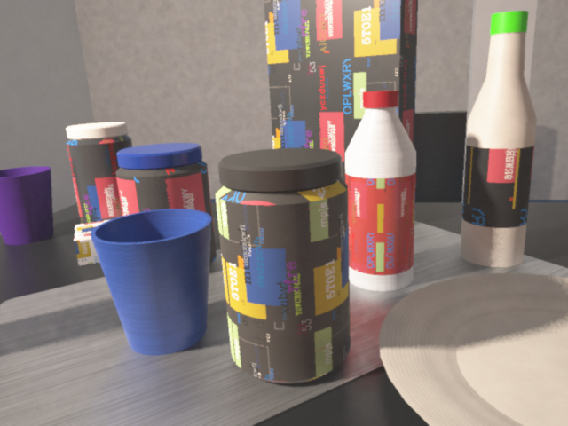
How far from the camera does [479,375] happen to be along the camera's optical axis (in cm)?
26.8

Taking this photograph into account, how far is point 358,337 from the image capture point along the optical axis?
324 millimetres

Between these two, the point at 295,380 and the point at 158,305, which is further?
the point at 158,305

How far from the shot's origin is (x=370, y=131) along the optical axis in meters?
0.369

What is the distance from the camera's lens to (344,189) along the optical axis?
265 mm

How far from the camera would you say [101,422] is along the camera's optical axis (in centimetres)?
25.7

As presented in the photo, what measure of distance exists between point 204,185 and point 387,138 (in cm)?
18.5

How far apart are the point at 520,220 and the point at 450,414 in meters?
0.253

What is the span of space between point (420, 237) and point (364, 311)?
0.192 metres

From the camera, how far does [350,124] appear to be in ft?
1.822

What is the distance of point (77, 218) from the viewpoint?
0.689m

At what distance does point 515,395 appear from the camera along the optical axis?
0.249m

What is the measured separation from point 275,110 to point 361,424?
1.497 ft

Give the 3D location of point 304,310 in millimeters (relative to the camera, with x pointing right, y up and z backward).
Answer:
(12, -56, -260)

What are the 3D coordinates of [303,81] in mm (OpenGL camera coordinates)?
(25, 171, -579)

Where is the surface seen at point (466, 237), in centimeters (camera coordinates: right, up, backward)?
(18.3, -2.4, -44.2)

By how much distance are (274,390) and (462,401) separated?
0.108 metres

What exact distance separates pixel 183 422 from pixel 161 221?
159mm

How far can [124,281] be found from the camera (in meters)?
0.296

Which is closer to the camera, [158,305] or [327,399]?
[327,399]
